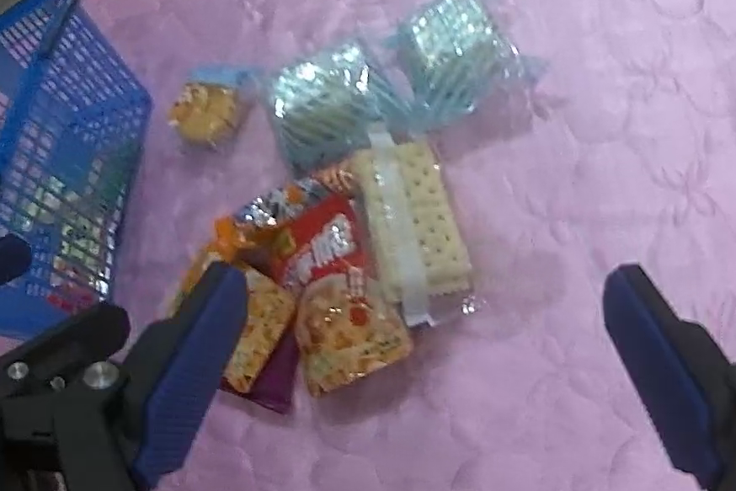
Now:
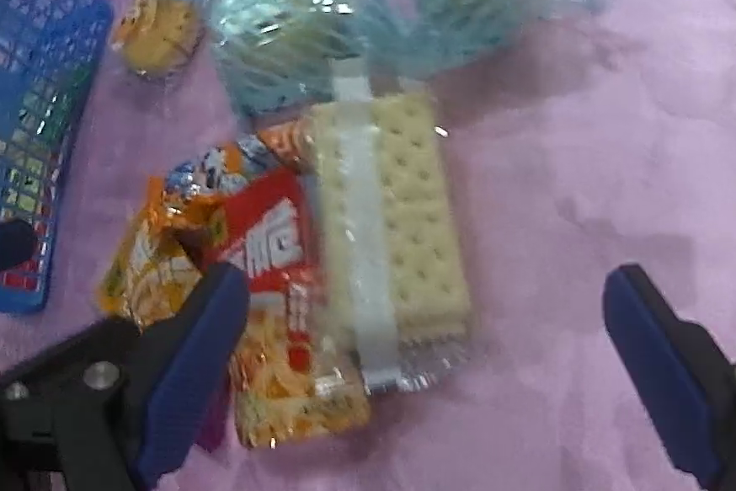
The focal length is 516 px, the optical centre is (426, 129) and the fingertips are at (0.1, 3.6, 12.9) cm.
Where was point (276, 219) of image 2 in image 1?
[334, 228]
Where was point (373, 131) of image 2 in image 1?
[397, 165]
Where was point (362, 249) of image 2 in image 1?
[399, 236]
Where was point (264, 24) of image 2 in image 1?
[312, 101]
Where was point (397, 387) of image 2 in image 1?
[429, 325]
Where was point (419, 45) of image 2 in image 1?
[419, 112]
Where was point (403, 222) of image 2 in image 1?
[423, 219]
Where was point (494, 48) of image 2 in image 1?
[469, 110]
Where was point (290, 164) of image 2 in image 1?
[338, 193]
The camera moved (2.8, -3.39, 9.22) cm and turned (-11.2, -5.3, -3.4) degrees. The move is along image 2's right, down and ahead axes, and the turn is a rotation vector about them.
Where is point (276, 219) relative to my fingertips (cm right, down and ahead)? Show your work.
In image 1: (334, 228)
Lens distortion: small
Without the rotation = (334, 228) rotated by (11.2, 5.3, 3.4) degrees = (381, 121)
Parallax in x = 381 - 276 = 105 px
Pixels from centre = 381 - 426 = -45 px
Depth = (focal length * move right - pixels from centre * move ahead) / parallax = (516 * 2.8 - (-45) * 9.22) / 105 = (1444.8 - (-414.9)) / 105 = 1859.7 / 105 = 17.7 cm
Right of the camera ≈ -5.3 cm
Down from the camera ≈ 3.2 cm
From the fingertips = (right, down, depth) - fingertips = (-5.3, 3.2, 17.7) - (0.1, 3.6, 12.9) = (-5.4, -0.4, 4.8) cm
Between the fingers? no
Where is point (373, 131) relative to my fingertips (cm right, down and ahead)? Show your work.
In image 1: (397, 165)
Lens distortion: small
Without the rotation = (397, 165) rotated by (11.2, 5.3, 3.4) degrees = (446, 63)
Parallax in x = 446 - 373 = 73 px
Pixels from centre = 446 - 426 = 20 px
Depth = (focal length * move right - pixels from centre * move ahead) / parallax = (516 * 2.8 - 20 * 9.22) / 73 = (1444.8 - 184.4) / 73 = 1260.4 / 73 = 17.3 cm
Right of the camera = (x - centre x) * depth / focal length = (373 - 426) * 17.3 / 516 = -1.8 cm
Down from the camera = (y - centre y) * depth / focal length = (131 - 129) * 17.3 / 516 = 0.1 cm
From the fingertips = (right, down, depth) - fingertips = (-1.8, 0.1, 17.3) - (0.1, 3.6, 12.9) = (-1.9, -3.5, 4.4) cm
Between the fingers? no
